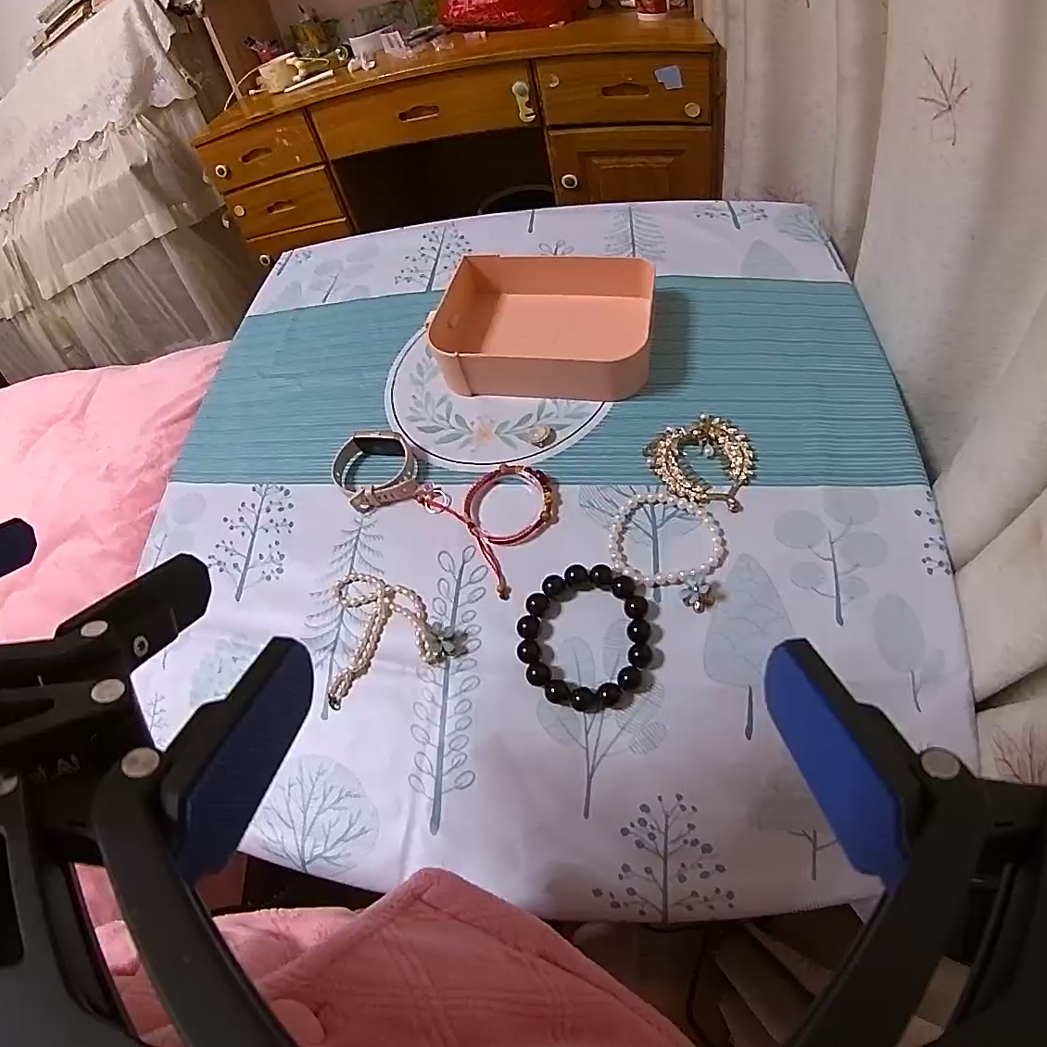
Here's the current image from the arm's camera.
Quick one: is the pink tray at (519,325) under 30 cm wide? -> Yep
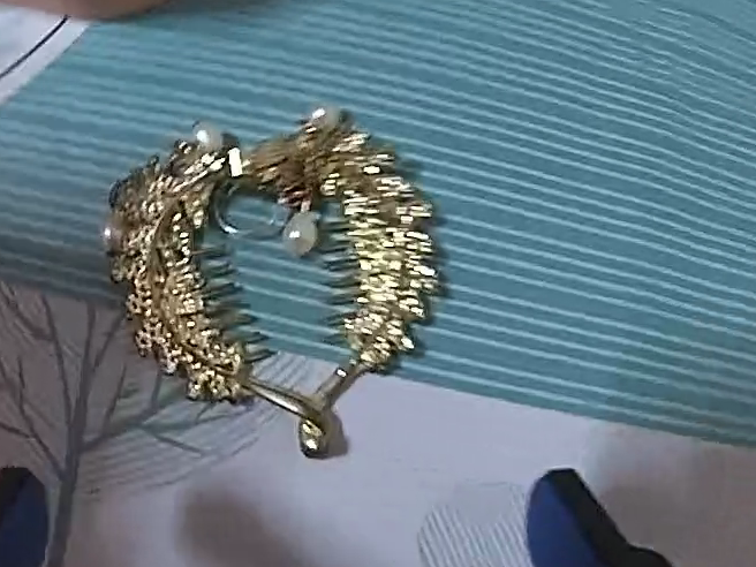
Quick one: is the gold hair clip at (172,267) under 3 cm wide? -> Nope
